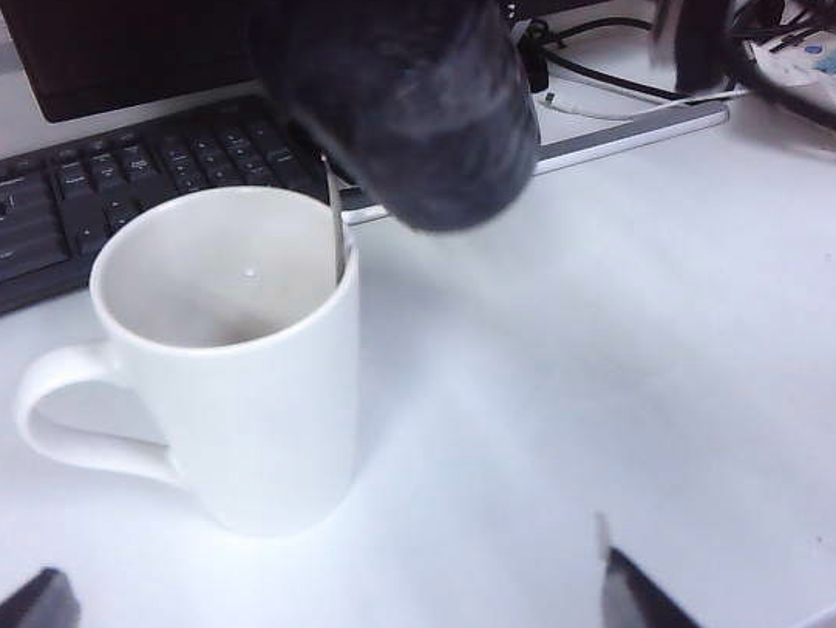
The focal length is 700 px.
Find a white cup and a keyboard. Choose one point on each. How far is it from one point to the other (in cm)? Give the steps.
White cup: at (229, 322), depth ≈ 28.9 cm
Keyboard: at (3, 235), depth ≈ 39.5 cm
Gap in the image plane ≈ 15.8 cm
Depth gap = 39.5 − 28.9 = 10.6 cm
Straight-line distance = √(gap in the image plane² + depth gap²) = √(15.8² + 10.6²) = 19.0 cm
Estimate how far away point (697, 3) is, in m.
0.17
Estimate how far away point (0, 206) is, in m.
0.42
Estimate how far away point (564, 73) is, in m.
0.58
